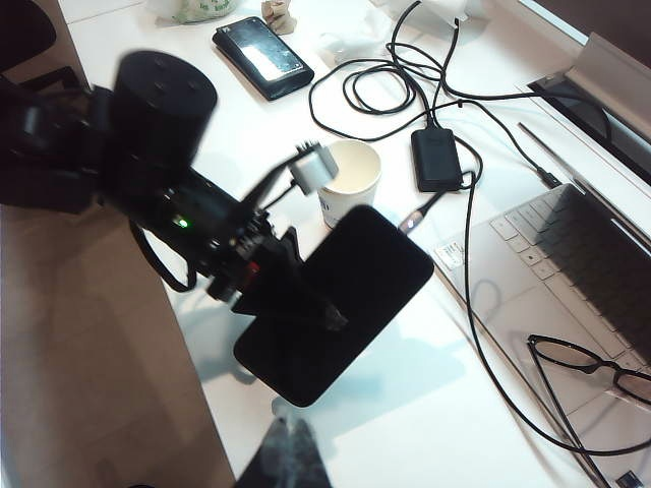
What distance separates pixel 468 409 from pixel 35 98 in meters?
0.419

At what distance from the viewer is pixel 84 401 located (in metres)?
1.189

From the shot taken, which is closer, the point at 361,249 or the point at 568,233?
the point at 361,249

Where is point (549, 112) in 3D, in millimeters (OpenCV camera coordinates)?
(301, -180, 641)

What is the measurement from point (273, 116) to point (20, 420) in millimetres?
1071

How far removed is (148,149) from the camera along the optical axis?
290mm

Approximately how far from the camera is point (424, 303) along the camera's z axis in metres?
0.485

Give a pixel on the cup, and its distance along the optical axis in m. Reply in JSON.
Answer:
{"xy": [346, 182], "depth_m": 0.478}

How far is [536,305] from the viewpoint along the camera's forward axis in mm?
472

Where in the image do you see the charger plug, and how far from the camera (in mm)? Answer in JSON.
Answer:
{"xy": [409, 218], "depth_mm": 510}

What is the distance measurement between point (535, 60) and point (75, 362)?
1282mm

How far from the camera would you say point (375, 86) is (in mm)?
684

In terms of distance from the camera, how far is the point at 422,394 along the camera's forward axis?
0.432 m

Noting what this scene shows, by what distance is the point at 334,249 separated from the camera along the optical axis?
0.364 metres

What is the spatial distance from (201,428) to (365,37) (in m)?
0.954

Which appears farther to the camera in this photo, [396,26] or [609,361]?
[396,26]

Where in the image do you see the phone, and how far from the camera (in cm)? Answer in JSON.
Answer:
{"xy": [341, 299], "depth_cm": 37.1}

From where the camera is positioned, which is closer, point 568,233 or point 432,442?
point 432,442

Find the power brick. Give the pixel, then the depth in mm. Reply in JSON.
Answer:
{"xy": [436, 157], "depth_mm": 573}

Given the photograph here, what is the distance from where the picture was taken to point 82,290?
1.370m

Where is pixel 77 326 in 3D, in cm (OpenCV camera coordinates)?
(-71.2, 23.7, 130.6)
